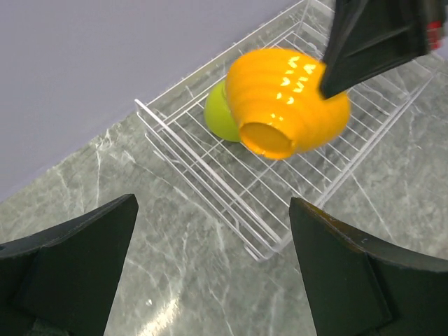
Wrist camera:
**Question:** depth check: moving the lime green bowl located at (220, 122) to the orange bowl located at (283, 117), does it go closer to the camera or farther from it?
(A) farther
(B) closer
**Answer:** (B)

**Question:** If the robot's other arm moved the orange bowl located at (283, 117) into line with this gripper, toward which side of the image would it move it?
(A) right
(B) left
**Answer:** (B)

